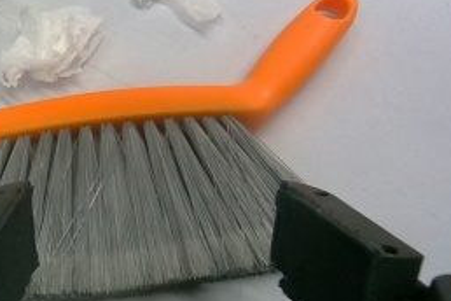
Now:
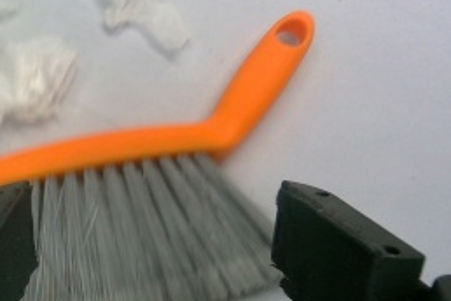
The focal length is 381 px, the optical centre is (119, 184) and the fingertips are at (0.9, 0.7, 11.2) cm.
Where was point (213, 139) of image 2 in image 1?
[245, 102]
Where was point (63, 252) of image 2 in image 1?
[72, 204]
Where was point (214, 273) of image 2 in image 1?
[239, 238]
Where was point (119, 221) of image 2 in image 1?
[136, 178]
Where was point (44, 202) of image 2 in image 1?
[56, 153]
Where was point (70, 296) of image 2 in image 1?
[75, 250]
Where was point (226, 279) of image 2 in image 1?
[253, 245]
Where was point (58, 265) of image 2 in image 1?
[65, 214]
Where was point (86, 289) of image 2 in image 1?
[93, 244]
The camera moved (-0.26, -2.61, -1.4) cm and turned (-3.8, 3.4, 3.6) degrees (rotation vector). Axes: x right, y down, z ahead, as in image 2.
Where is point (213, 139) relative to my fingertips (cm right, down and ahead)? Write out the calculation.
In image 1: (245, 102)
Lens distortion: small
With the camera's turn undone = (245, 102) rotated by (3.8, -3.4, -3.6) degrees = (216, 70)
Shift in y = 70 − 139 = -69 px
Pixels from centre = 70 − 184 = -114 px
Depth = (focal length × move down − pixels from centre × move ahead) ÷ shift = (381 × (-2.61) − (-114) × (-1.4)) ÷ (-69) = (-994.41 − 159.6) ÷ (-69) = -1154.01 ÷ (-69) = 16.7 cm
Right of the camera = (x − centre x) × depth ÷ focal length = (213 − 119) × 16.7 ÷ 381 = 4.1 cm
Down from the camera = (y − centre y) × depth ÷ focal length = (139 − 184) × 16.7 ÷ 381 = -2.0 cm
Offset = (right, down, depth) − fingertips = (4.1, -2.0, 16.7) − (0.9, 0.7, 11.2) = (3.2, -2.7, 5.5) cm
Between the fingers? no
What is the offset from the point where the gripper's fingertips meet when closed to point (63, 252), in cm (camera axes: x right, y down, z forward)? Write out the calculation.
In image 1: (72, 204)
Lens distortion: small
With the camera's turn undone = (72, 204) rotated by (3.8, -3.4, -3.6) degrees = (50, 182)
Shift in y = 182 − 252 = -70 px
Pixels from centre = 182 − 184 = -2 px
Depth = (focal length × move down − pixels from centre × move ahead) ÷ shift = (381 × (-2.61) − (-2) × (-1.4)) ÷ (-70) = (-994.41 − 2.8) ÷ (-70) = -997.21 ÷ (-70) = 14.2 cm
Right of the camera = (x − centre x) × depth ÷ focal length = (63 − 119) × 14.2 ÷ 381 = -2.1 cm
Down from the camera = (y − centre y) × depth ÷ focal length = (252 − 184) × 14.2 ÷ 381 = 2.5 cm
Offset = (right, down, depth) − fingertips = (-2.1, 2.5, 14.2) − (0.9, 0.7, 11.2) = (-3.0, 1.8, 3.0) cm
Between the fingers? no
